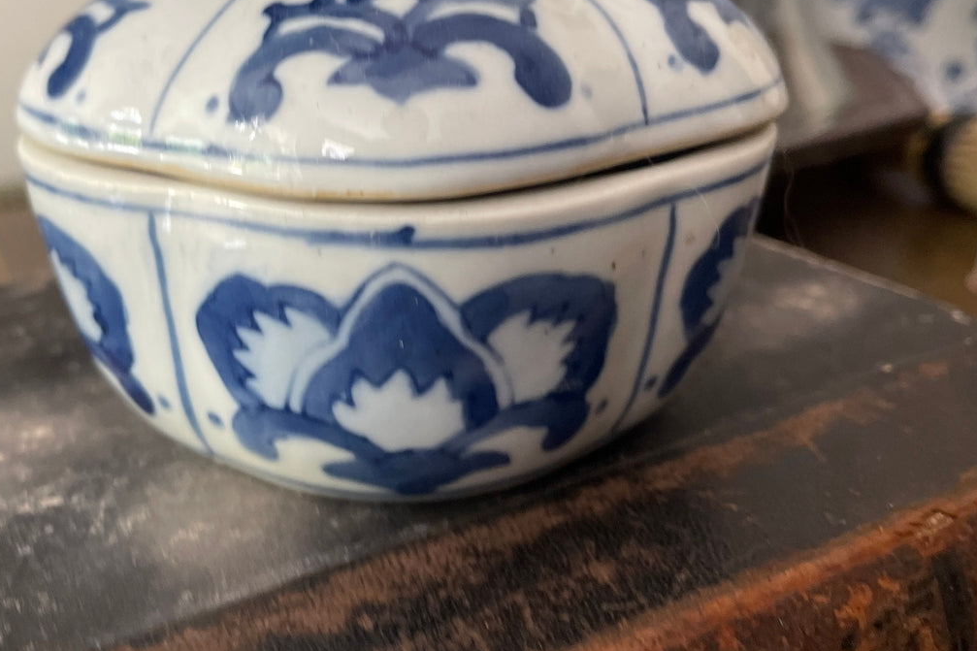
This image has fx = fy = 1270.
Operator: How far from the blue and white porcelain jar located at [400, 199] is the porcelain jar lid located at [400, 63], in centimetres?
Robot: About 2.0 cm
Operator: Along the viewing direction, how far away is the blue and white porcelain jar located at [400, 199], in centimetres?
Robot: About 17.8 cm
